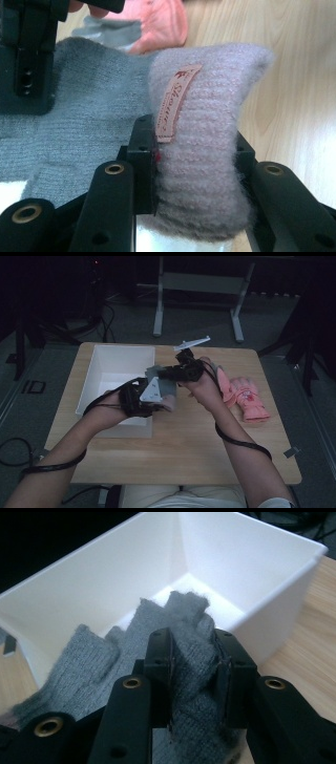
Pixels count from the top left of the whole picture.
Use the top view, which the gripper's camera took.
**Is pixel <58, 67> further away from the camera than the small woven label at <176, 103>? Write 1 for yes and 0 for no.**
1

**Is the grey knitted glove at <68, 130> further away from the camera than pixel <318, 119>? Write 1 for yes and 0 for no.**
0

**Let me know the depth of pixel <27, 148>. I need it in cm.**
12.7 centimetres, roughly.

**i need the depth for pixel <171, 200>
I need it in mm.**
It's about 79 millimetres away.

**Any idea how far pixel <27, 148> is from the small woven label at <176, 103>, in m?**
That's roughly 0.095 metres.

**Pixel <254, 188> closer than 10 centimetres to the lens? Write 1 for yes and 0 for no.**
1

